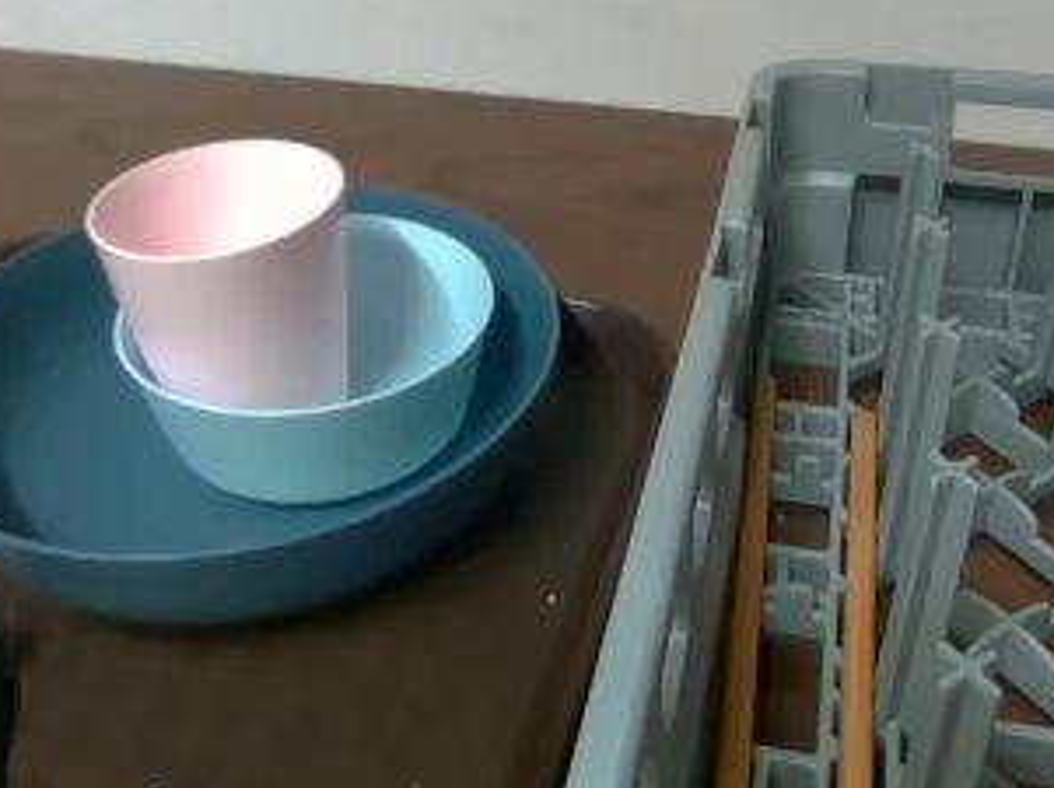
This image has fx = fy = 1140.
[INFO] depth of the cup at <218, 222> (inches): 14.1
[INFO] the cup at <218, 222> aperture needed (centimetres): 6.5
